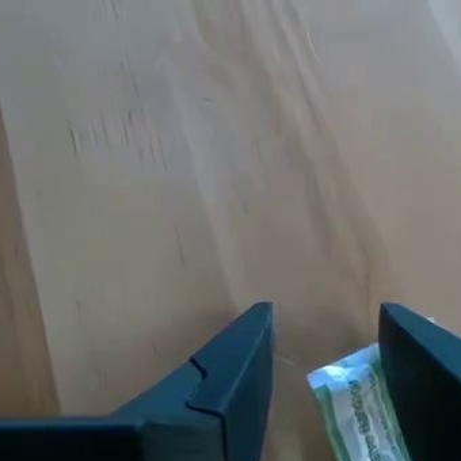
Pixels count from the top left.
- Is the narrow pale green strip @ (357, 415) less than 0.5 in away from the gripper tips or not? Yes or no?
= No.
